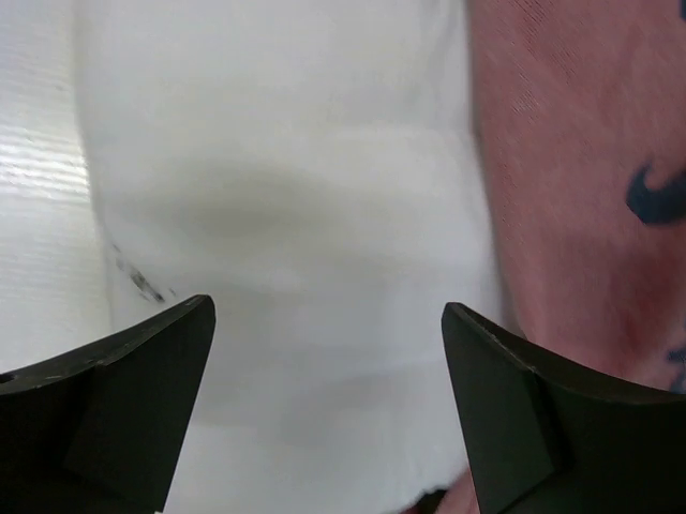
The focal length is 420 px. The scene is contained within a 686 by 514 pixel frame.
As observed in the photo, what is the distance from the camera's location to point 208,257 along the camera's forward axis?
0.19 metres

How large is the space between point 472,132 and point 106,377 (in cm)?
20.4

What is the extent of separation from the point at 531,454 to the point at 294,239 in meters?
0.14

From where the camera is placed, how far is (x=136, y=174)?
0.17 m

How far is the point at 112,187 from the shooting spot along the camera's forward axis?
17.3 centimetres

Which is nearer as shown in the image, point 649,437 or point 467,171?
point 649,437

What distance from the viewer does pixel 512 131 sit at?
8.61 inches

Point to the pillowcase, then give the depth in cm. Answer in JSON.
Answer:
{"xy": [579, 161], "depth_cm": 22.4}

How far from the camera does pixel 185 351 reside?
12.6cm

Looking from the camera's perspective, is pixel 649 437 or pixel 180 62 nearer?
pixel 649 437

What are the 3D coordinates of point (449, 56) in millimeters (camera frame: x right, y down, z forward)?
(54, -105, 213)

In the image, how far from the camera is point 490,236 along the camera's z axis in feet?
0.76

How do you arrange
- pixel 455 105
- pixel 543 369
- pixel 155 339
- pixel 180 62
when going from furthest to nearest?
pixel 455 105
pixel 180 62
pixel 155 339
pixel 543 369

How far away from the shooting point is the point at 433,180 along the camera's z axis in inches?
8.61

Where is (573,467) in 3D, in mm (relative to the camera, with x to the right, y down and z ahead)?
(36, 32, 65)

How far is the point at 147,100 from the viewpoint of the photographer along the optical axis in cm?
17.3

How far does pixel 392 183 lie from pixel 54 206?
0.15 meters

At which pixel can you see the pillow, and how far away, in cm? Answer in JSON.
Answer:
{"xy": [289, 214], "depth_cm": 19.6}

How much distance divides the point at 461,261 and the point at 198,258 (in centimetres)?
13.5
